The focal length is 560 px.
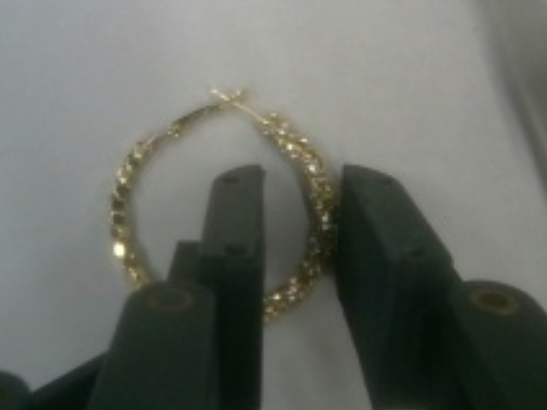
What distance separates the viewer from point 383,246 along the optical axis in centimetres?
7.4

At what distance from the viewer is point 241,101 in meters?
0.108

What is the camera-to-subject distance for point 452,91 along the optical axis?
110mm

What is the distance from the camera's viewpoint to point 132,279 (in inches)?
4.41

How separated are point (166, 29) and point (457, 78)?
58 millimetres

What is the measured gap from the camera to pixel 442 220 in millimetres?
114

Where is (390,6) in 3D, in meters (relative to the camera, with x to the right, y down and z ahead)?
(0.023, -0.038, 0.107)

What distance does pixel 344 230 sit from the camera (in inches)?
3.71

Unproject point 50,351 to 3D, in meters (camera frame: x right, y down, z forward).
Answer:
(-0.045, 0.030, 0.114)

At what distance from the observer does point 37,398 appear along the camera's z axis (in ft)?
0.201

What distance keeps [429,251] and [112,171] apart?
6.4cm

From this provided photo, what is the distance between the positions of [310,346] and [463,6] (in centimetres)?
7.4

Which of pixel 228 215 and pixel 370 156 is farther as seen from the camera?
pixel 370 156

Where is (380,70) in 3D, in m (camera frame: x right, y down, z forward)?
(0.021, -0.026, 0.109)

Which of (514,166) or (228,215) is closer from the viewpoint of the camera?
(228,215)

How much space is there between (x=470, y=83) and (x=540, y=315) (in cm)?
5.7

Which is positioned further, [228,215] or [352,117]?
[352,117]

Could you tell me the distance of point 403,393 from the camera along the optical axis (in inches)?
3.01

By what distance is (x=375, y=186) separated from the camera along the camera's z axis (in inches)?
3.49

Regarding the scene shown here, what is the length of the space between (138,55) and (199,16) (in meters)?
0.014

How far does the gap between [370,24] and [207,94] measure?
3.4 cm
